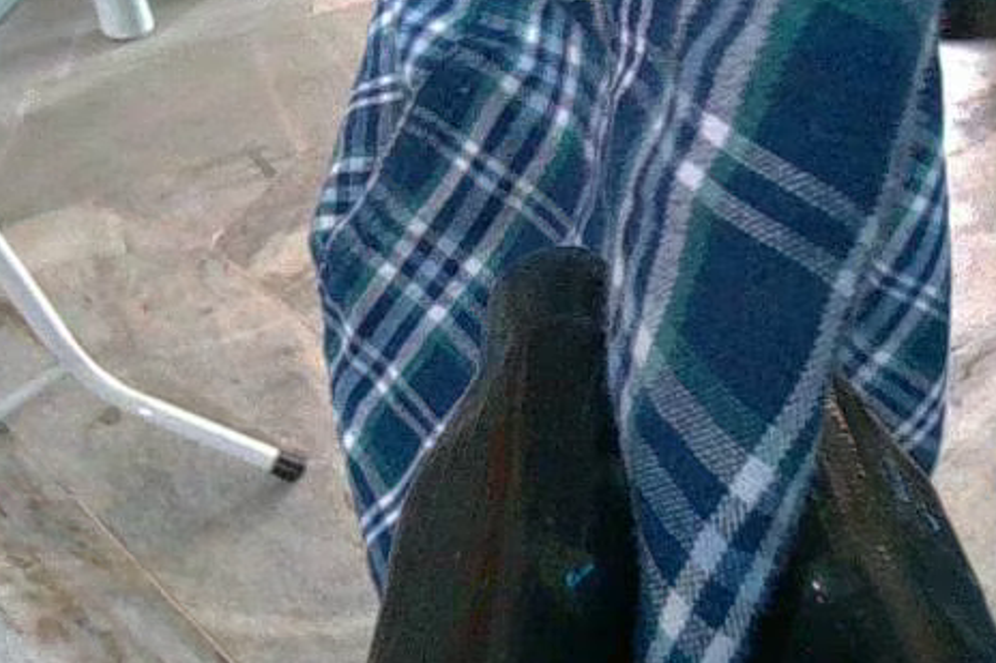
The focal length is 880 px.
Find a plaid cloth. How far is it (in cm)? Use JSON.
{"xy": [651, 39], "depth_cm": 7.2}
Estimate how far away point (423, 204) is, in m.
0.14
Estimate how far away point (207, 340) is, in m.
1.00
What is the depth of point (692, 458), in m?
0.06
